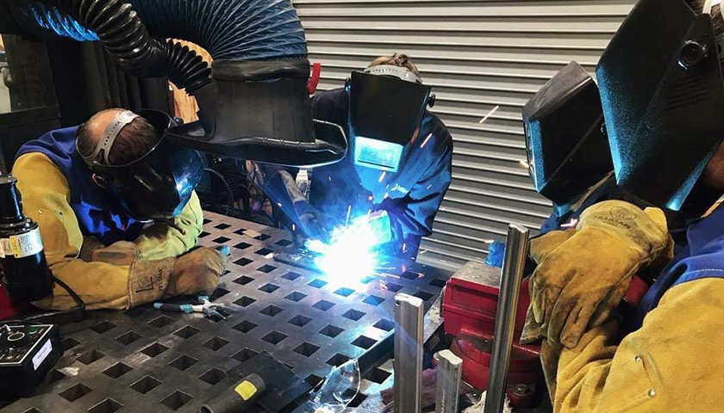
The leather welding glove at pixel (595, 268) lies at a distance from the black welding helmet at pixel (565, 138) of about 398 mm.
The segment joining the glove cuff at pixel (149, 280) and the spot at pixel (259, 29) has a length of 701 mm.
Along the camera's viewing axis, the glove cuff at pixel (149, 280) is 1500 mm out.
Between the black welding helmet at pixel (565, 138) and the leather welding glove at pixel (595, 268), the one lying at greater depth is the black welding helmet.
